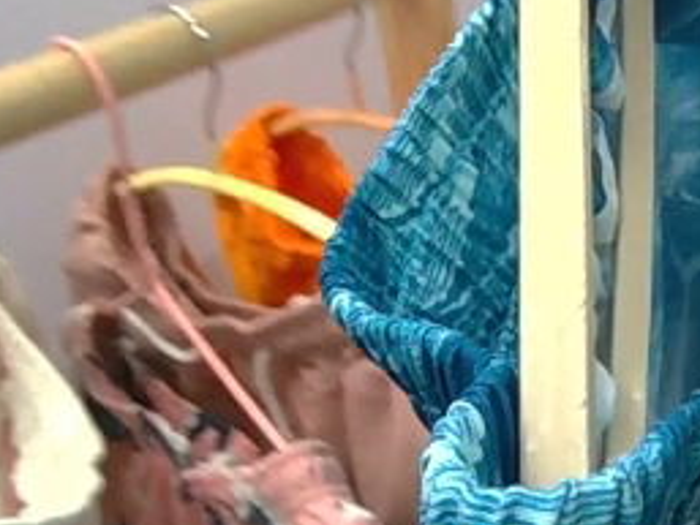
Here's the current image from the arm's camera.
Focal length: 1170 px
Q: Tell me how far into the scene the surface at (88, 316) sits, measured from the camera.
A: 26.2 in, roughly.
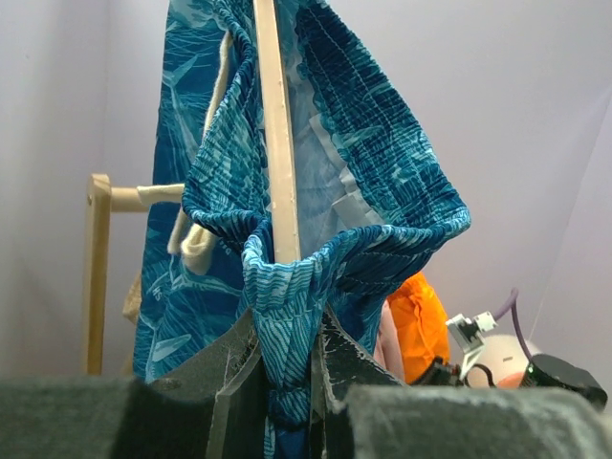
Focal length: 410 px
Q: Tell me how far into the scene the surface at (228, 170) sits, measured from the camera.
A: 5.4 in, roughly.
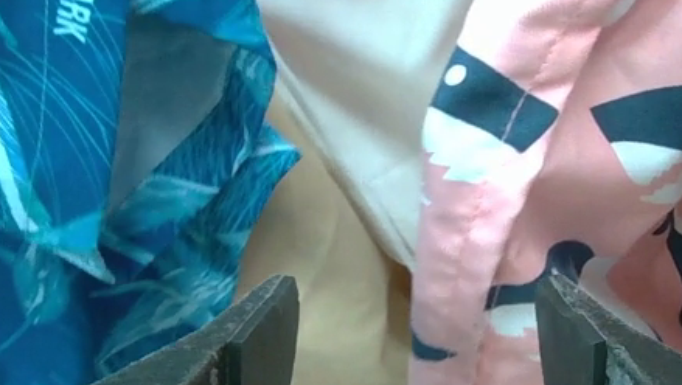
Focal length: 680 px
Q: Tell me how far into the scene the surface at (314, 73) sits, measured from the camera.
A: 11.4 in, roughly.
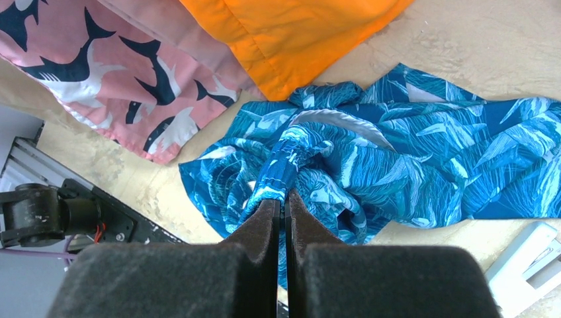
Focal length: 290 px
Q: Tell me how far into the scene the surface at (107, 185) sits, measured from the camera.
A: 21.0 in, roughly.
